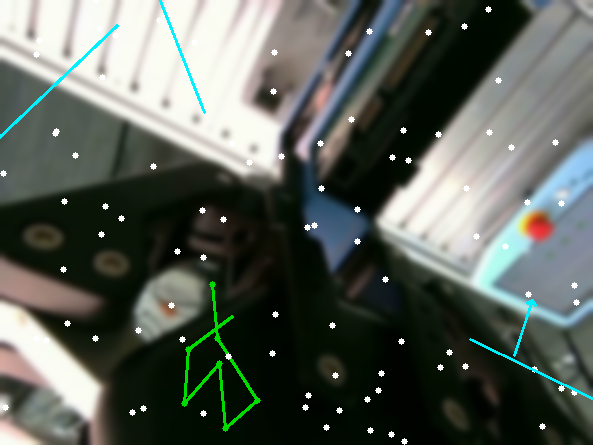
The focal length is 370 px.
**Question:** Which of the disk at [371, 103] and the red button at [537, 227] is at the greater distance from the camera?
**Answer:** the red button

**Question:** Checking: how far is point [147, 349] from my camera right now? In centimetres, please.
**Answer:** 6.3 centimeters

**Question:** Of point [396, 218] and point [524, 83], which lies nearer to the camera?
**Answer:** point [524, 83]

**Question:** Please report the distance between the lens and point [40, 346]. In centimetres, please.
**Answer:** 6.8 centimeters

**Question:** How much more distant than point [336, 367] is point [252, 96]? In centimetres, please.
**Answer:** 32.8 centimeters

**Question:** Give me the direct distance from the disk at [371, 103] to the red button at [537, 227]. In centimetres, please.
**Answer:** 44.2 centimeters

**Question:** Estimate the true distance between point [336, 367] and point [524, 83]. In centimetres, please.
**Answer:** 47.9 centimeters

